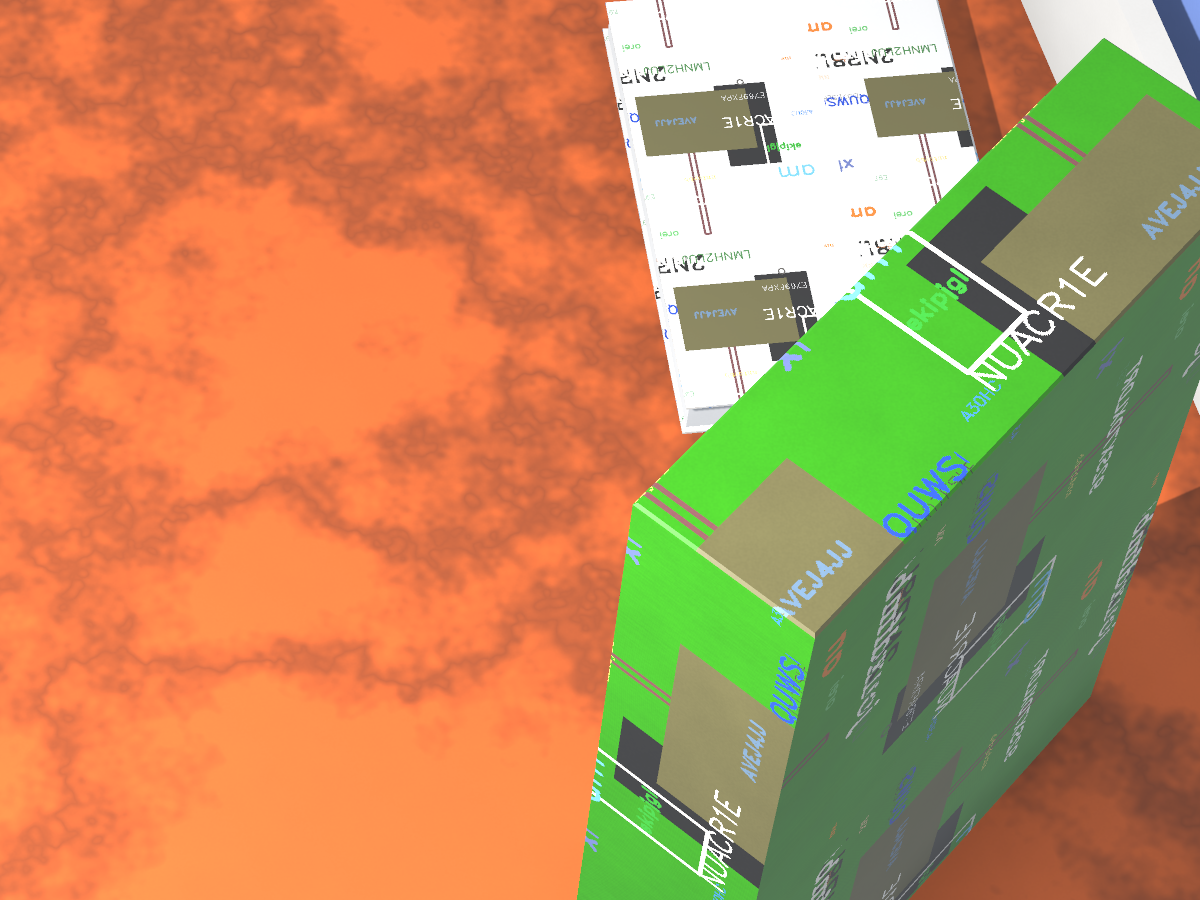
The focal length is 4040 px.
Camera distance of the surface at (623, 27)?
Around 4.6 feet.

i need the depth for the book at pixel (776, 165)
It's 4.5 feet away.

From the camera's point of view, is the surface at (1156, 241) or the surface at (355, 103) farther away?
I'd go with the surface at (355, 103).

distance from the surface at (1156, 241) to the book at pixel (776, 165)?
My estimate is 1.2 feet.

How far back from the lens is the surface at (434, 603)?
Close to 4.2 feet.

Depth estimate for the surface at (137, 655), please.
Depth: 4.2 feet.

How much distance separates the camera from the surface at (686, 336)?
It's 4.4 feet away.

So how far away from us is the surface at (889, 710) in this picture?
3.5 feet from the camera.

